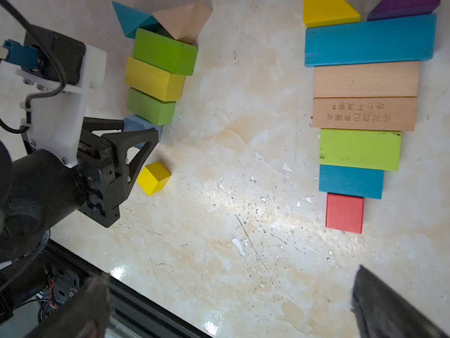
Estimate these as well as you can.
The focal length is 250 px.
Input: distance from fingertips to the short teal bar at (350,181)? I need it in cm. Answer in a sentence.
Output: From the end effector fingertips to the short teal bar at (350,181) it is 16.4 cm.
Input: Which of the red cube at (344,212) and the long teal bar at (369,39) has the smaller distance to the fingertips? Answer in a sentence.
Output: Between the red cube at (344,212) and the long teal bar at (369,39), the closer to the fingers is the red cube.
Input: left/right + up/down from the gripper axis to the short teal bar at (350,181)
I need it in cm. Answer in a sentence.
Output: The in-plane displacement from the gripper axis to the short teal bar at (350,181) amounts to 10.1 cm to the right and 3.6 cm down.
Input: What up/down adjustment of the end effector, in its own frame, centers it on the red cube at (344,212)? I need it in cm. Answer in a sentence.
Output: The up/down offset of the red cube at (344,212) from the tool axis, in the end effector's frame, is 6.2 cm down.
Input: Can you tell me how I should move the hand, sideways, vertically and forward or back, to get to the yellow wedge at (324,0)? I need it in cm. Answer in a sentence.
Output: Reaching the yellow wedge at (324,0) means the fingers travel 6.9 cm to the right, 9.4 cm up and 15.9 cm forward.
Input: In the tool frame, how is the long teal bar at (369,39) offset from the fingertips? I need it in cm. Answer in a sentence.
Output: In the gripper frame, the offset from the fingertips to the long teal bar at (369,39) is 10.5 cm to the right, 6.8 cm up and 15.0 cm forward.
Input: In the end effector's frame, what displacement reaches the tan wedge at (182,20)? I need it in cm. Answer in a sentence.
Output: I can touch the tan wedge at (182,20) with my fingertips by moving 5.1 cm to the left, 7.9 cm up and 21.3 cm forward.
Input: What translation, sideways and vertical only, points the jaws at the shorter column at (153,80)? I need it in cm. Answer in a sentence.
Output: Pointing the fingers straight at the shorter column at (153,80) calls for a shift of 8.6 cm to the left and 2.5 cm up.
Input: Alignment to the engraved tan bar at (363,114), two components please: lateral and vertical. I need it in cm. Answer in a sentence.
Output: Before approaching the engraved tan bar at (363,114), the arm must first move 10.6 cm to the right and 1.7 cm up.
